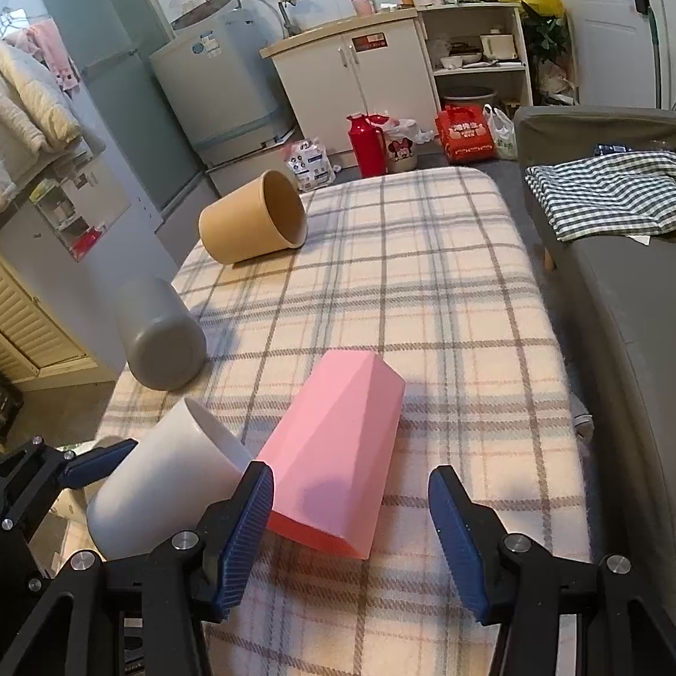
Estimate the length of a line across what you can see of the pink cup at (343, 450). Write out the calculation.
Actual size ~ 5.7 cm
Edge pixels: (270, 435), (389, 461)
Size in the image = sqrt((389 - 270)**2 + (461 - 435)**2) = 122 px
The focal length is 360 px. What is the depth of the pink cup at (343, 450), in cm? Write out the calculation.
Distance from the camera = focal length * actual size / size in the image = 360 * 5.7 / 122 = 16.8 cm
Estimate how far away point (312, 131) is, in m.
1.540
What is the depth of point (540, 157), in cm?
71.0
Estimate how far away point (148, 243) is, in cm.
131.8
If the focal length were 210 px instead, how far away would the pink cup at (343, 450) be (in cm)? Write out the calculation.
Distance from the camera = focal length * actual size / size in the image = 210 * 5.7 / 122 = 9.8 cm
